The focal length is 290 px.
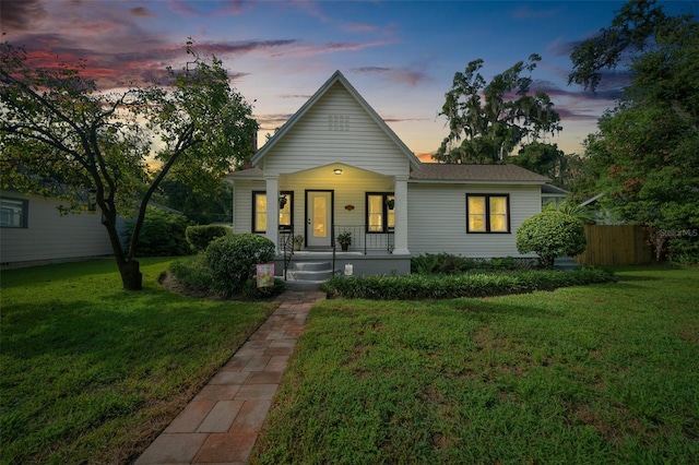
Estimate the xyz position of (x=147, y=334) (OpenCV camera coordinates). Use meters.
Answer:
(-3.12, 1.58, 4.54)

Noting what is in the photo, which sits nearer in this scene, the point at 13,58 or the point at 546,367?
the point at 546,367

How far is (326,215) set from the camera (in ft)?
39.0

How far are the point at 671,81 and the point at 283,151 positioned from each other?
1841cm

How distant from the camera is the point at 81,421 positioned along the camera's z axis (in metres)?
2.49

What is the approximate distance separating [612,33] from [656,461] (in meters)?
27.0

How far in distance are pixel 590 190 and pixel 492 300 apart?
15.7 meters

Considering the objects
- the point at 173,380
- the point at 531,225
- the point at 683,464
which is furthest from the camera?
the point at 531,225

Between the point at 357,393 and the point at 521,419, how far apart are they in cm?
142

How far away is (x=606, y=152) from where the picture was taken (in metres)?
15.3

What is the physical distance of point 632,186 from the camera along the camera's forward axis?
1389 cm

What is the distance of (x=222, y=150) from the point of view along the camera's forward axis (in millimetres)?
8320

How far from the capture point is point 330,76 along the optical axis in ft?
29.8

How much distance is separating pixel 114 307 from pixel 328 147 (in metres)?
6.77

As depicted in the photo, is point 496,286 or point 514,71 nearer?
point 496,286

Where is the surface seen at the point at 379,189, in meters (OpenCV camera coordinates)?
(1.24, -1.78, 12.09)

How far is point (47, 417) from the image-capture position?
8.53 feet

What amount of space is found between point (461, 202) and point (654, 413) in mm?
10364

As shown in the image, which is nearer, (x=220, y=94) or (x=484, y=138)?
(x=220, y=94)

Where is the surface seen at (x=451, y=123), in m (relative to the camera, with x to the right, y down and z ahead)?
(9.51, -10.12, 27.30)

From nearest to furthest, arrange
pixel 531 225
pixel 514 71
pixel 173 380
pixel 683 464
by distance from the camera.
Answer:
pixel 683 464
pixel 173 380
pixel 531 225
pixel 514 71

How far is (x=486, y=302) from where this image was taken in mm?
6359

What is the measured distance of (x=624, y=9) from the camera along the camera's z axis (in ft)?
60.1
